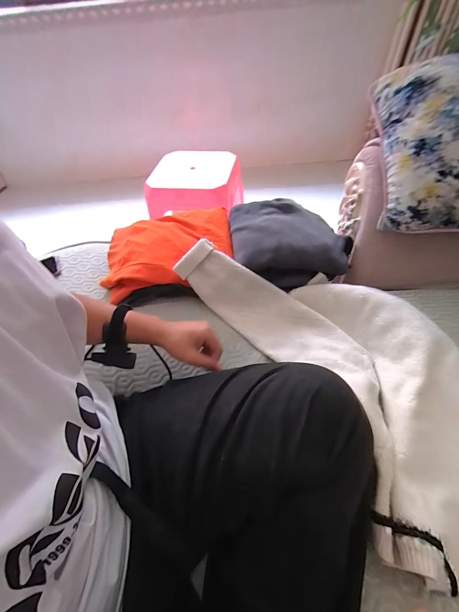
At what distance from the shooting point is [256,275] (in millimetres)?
584

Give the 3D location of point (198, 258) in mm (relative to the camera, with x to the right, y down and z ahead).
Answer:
(-66, -102, 590)

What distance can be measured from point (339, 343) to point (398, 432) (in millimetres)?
167

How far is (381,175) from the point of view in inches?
23.19

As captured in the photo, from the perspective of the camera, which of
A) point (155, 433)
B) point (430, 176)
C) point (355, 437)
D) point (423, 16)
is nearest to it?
point (355, 437)

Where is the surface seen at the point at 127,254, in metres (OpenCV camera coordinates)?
(-0.240, -0.120, 0.642)

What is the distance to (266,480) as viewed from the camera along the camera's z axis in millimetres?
316

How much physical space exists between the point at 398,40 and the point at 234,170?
45.64 inches

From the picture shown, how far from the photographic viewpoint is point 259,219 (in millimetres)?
644

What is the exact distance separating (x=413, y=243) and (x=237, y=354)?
0.473 metres

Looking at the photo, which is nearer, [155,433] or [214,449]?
[214,449]

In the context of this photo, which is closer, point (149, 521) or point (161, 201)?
point (149, 521)

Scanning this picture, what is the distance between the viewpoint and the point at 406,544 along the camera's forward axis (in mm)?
322

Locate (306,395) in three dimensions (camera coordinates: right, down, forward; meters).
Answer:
(0.092, 0.106, 0.326)

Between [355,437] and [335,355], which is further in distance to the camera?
[335,355]

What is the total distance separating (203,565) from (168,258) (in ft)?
1.758

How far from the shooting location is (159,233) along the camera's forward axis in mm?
654

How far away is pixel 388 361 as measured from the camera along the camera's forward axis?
0.498 m

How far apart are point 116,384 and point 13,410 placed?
388 millimetres

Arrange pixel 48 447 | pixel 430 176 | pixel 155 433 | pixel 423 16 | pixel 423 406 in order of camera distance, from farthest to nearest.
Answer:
pixel 423 16 > pixel 430 176 > pixel 423 406 > pixel 155 433 > pixel 48 447

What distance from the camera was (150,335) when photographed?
46.9 centimetres

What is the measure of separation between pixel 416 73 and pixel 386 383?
0.637 meters

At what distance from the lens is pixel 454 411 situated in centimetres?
42.9
